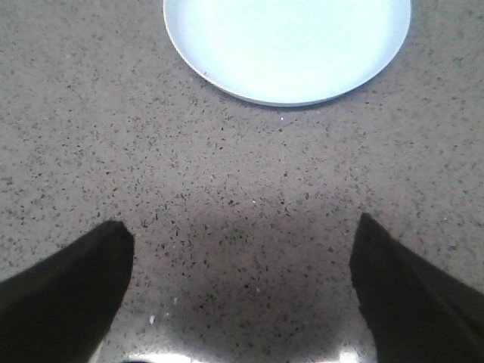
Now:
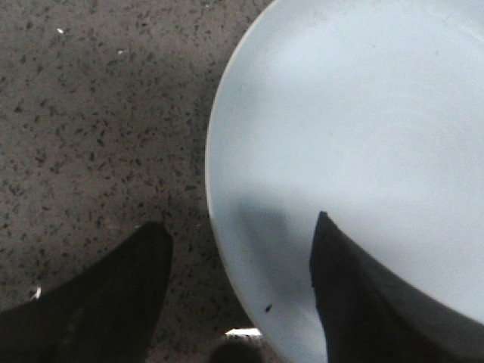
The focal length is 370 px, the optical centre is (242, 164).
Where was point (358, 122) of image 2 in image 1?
out of view
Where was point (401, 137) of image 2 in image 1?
out of view
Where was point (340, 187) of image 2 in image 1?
[244, 21]
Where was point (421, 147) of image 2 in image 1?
out of view
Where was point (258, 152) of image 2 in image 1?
[195, 11]
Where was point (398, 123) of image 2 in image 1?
out of view
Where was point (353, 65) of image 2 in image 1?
out of view
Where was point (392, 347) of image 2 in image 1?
on the gripper
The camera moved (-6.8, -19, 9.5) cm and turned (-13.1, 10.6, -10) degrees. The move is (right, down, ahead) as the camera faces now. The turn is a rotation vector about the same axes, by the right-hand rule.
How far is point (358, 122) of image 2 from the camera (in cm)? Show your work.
Same point in image 1: out of view, so can't triangulate
Estimated depth ~ 17.2 cm
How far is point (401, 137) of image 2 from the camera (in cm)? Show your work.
Same point in image 1: out of view, so can't triangulate
Estimated depth ~ 17.5 cm
